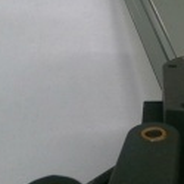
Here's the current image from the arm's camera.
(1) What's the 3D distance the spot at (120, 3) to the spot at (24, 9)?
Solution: 4.6 centimetres
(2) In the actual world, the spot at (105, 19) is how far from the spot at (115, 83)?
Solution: 3.4 centimetres
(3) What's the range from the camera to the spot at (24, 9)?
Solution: 14.5 centimetres
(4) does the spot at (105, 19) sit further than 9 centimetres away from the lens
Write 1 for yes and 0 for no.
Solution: 1
